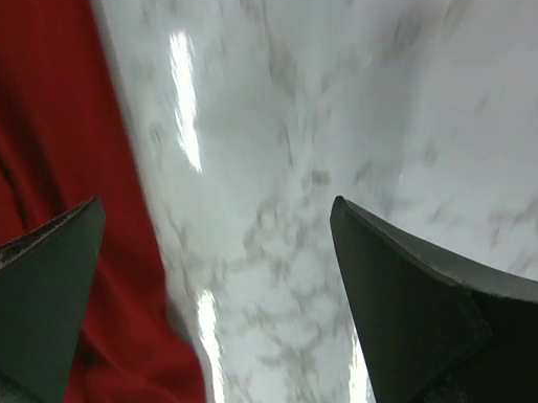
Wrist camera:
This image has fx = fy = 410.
The red cloth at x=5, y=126: still ahead of the fingertips after they advance 9 centimetres in the direction they face?
nope

aligned with the red cloth within 5.1 centimetres?
nope

